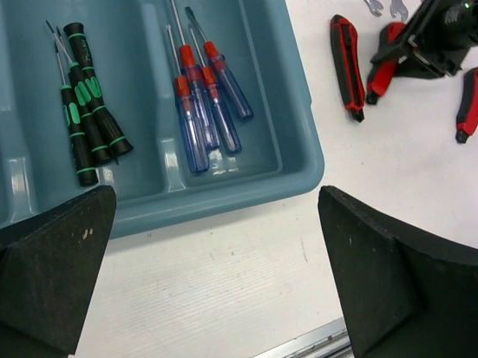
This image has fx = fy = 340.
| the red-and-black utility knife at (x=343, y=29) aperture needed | 3.1 centimeters |
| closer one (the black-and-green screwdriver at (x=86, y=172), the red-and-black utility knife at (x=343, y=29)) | The black-and-green screwdriver |
